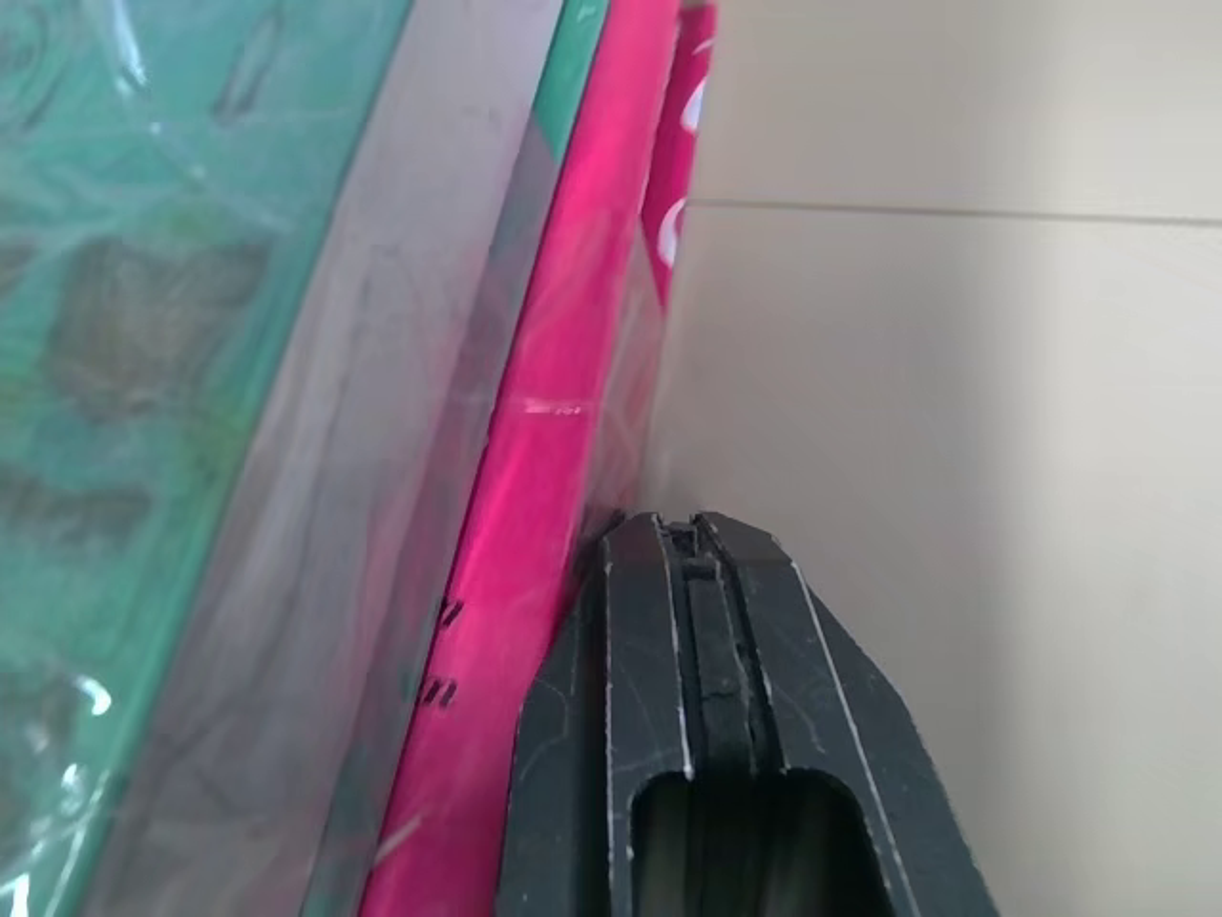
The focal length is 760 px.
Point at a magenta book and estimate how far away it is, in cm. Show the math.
Pixel: (554, 478)
Edges: (486, 450), (588, 474)
Span in pixels = √((588 − 486)² + (474 − 450)²) = 105 px
True span ≈ 1.2 cm
Depth = focal length × true span / span in pixels = 760 × 1.2 / 105 = 8.7 cm
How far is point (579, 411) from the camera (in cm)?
8.5
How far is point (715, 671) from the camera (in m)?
0.064
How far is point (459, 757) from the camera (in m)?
0.072
